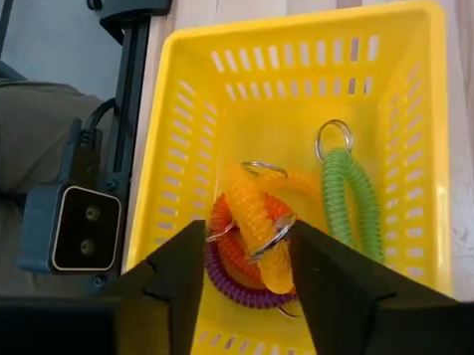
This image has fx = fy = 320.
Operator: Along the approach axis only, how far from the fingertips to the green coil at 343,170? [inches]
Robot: 1.7 inches
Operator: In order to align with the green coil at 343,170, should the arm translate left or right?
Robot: Right
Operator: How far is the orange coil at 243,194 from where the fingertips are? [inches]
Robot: 1.3 inches
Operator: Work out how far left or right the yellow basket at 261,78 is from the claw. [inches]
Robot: Right by 0.5 inches
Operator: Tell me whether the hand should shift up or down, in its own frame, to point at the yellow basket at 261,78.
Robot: Up
